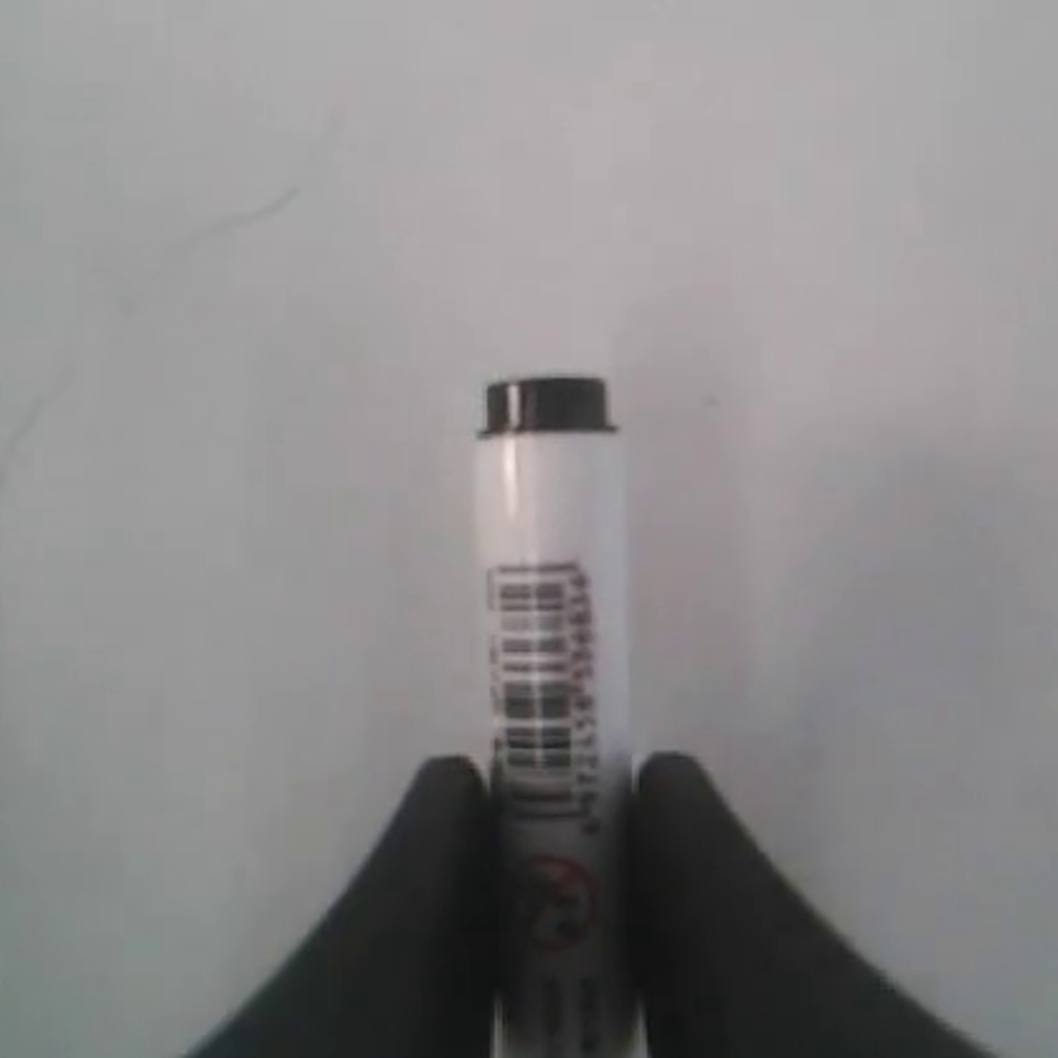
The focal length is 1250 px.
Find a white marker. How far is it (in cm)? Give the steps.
Location: (549, 488)
Edge pixels: (499, 799), (628, 796)
Size in pixels = sqrt((628 - 499)^2 + (799 - 796)^2) = 129 px
Real size ≈ 1.2 cm
Distance = focal length * real size / size in pixels = 1250 * 1.2 / 129 = 11.6 cm
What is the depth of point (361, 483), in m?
0.14
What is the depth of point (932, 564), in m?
0.14
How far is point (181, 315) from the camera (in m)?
0.14
